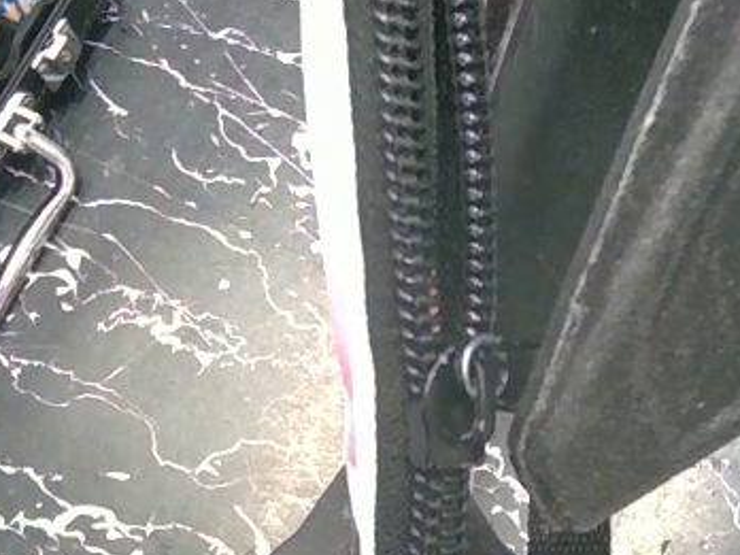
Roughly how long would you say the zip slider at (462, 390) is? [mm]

13 millimetres

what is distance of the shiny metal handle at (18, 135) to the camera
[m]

0.42 metres

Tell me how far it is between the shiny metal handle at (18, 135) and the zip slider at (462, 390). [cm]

40 centimetres

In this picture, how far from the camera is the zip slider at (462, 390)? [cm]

9 centimetres

